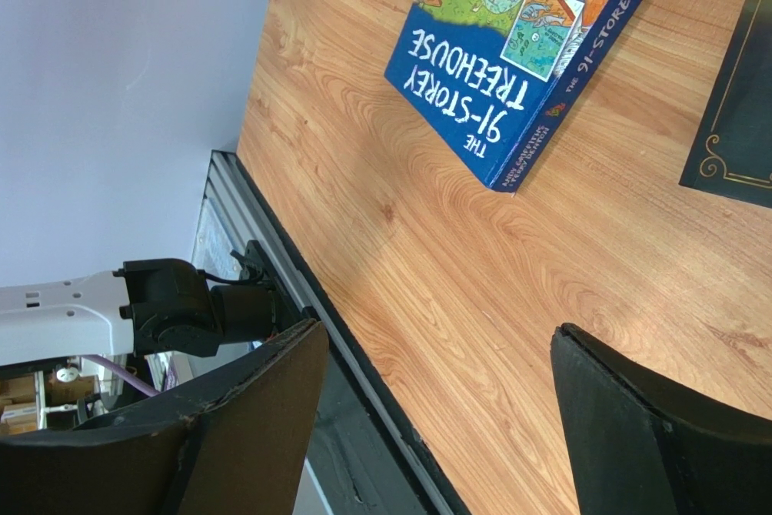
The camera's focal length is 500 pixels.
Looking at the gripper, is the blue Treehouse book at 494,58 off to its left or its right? With the gripper as reference, the blue Treehouse book at 494,58 sits to the right.
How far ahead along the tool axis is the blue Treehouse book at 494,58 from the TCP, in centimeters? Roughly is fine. Looking down the gripper's axis, the fingertips are behind the blue Treehouse book at 494,58 by 18 centimeters.
